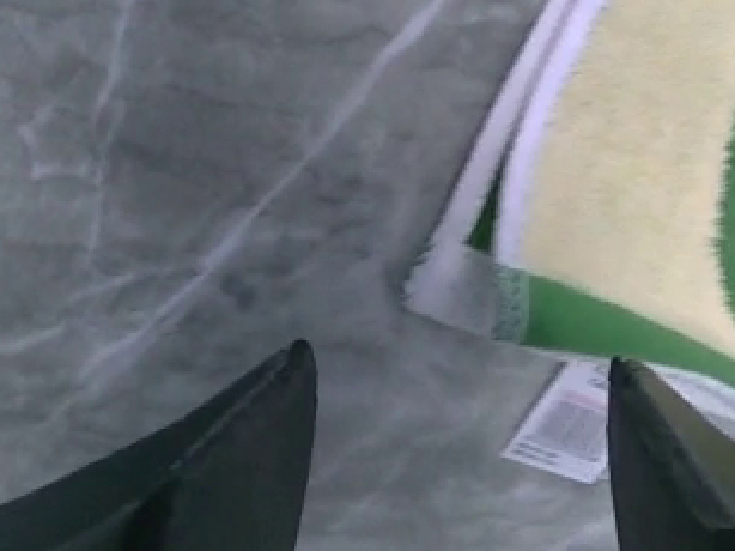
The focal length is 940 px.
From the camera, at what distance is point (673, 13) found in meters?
0.184

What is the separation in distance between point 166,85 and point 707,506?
0.375 feet

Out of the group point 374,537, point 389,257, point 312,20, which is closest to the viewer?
point 312,20

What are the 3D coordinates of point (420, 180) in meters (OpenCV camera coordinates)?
(0.011, -0.018, 0.183)

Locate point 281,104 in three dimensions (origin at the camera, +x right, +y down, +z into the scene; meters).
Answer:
(-0.015, -0.030, 0.169)

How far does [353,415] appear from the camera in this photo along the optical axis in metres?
0.200

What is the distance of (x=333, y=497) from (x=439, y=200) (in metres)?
0.069

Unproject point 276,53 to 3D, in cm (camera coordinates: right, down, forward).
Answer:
(-1.5, -3.8, 16.5)

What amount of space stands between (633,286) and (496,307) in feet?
0.108

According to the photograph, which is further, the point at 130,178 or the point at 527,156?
the point at 527,156

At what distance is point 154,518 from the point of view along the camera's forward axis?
0.087 m

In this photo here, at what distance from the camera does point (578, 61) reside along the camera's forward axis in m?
0.183

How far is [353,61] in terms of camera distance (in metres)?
0.170

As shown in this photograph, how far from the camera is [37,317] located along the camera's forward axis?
17.1 centimetres

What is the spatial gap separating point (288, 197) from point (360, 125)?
0.061ft

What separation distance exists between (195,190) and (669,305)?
0.109 metres

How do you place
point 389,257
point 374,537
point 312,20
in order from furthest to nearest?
point 374,537 > point 389,257 > point 312,20

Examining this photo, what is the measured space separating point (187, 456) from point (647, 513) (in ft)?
0.175

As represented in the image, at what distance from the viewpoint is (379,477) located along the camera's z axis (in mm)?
208

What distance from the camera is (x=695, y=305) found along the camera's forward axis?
212 mm

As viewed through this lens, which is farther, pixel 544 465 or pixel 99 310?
pixel 544 465

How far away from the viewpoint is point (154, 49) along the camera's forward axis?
6.26 inches

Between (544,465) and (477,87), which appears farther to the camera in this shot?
(544,465)
